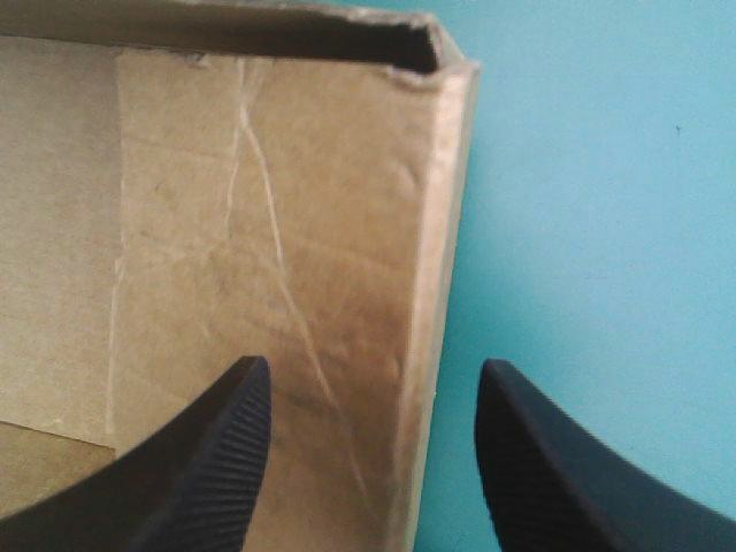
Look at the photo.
far object pixel (47,404) vs pixel (667,307):
Pixel (47,404)
d(pixel (613,340), pixel (489,365)):
0.136 metres
pixel (613,340) depth estimate:
0.229 metres
pixel (489,365) z distance from camera:
0.116 metres
pixel (729,169) z-depth:
0.224 metres
pixel (528,144) depth value:
0.238 metres
depth reading for pixel (581,167):
0.234 metres
